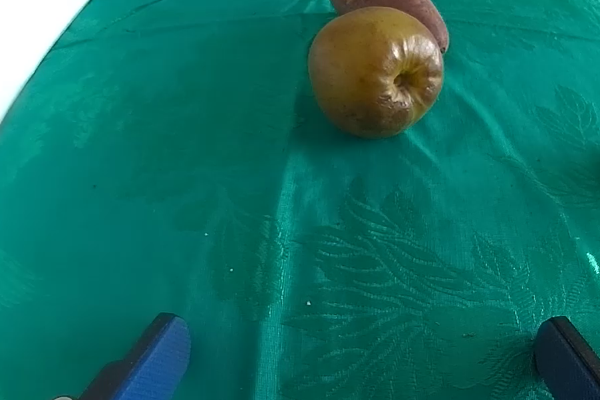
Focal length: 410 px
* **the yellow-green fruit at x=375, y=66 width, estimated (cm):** 4.5
